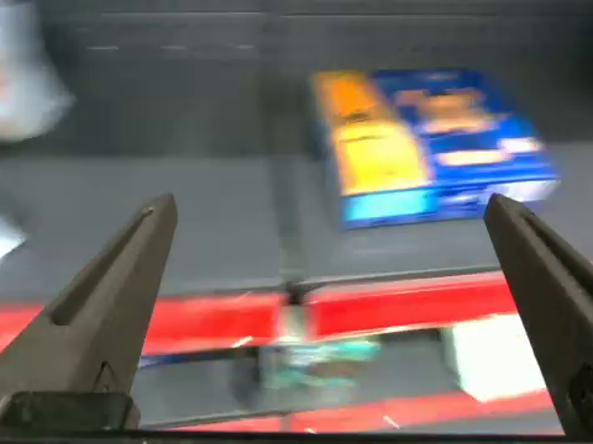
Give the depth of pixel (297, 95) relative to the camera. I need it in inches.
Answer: The depth is 16.9 inches.
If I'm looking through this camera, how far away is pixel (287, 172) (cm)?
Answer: It's roughly 36.1 centimetres from the lens.
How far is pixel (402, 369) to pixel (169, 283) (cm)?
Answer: About 50.3 centimetres.
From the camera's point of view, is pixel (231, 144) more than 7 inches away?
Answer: yes
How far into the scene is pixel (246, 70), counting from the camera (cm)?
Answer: 45.4 centimetres, roughly.
